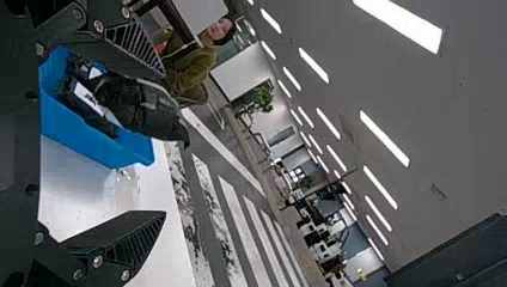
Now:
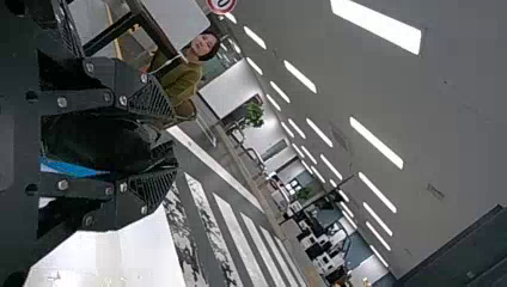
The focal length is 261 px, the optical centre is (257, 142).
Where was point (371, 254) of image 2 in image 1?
[368, 246]
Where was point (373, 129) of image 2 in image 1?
[382, 125]
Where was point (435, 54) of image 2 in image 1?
[454, 55]
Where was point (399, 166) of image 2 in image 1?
[405, 164]
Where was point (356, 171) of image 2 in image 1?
[361, 165]
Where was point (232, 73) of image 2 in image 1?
[245, 56]
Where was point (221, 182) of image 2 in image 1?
[226, 165]
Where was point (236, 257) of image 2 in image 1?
[235, 238]
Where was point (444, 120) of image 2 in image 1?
[455, 122]
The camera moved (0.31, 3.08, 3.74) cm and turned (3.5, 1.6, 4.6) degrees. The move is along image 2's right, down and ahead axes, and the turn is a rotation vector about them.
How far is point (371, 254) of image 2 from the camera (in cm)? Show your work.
Same point in image 1: (368, 246)
Lens distortion: small
Corrected for the turn = (368, 246) rotated by (-3.5, -1.6, -4.6) degrees = (371, 254)
Shift in x = 371 - 371 = 0 px, too small to triangulate
Estimated depth ≈ 1054.8 cm
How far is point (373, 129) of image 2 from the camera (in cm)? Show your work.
Same point in image 1: (382, 125)
Lens distortion: small
Corrected for the turn = (382, 125) rotated by (-3.5, -1.6, -4.6) degrees = (372, 132)
Shift in y = 132 - 129 = 3 px, too small to triangulate
Estimated depth ≈ 432.7 cm
